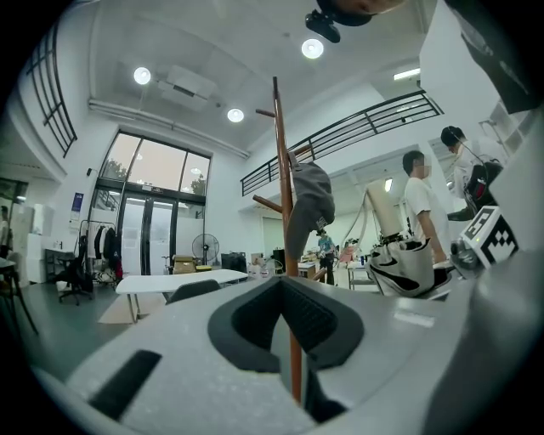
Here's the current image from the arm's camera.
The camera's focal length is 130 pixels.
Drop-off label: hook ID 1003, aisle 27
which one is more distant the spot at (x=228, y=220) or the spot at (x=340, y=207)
spot at (x=340, y=207)
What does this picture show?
It is a fisheye view past dark gripper jaws toward a brown wooden pole with a grey item hanging on it, inside a bright, high-ceilinged room with a few people.
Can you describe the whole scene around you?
You are in a large white room with a high ceiling, round lights, black railings along an upper level and tall glass doors at the back. A wooden stand with a grey item hanging from it is right in front of the gripper, and a white table, a fan and a rack of clothes are further back. A few people are standing on the right and in the background, and a white shoe with a dark swoosh is near the right side.
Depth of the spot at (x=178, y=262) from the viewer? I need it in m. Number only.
2.73
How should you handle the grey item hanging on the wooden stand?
Grip it gently and lift it clear of the peg before pulling it away, so the stand doesn't tip.
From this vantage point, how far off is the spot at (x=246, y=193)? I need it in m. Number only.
4.42
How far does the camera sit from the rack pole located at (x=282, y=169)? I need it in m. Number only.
0.35
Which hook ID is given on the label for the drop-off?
Hook ID 1003
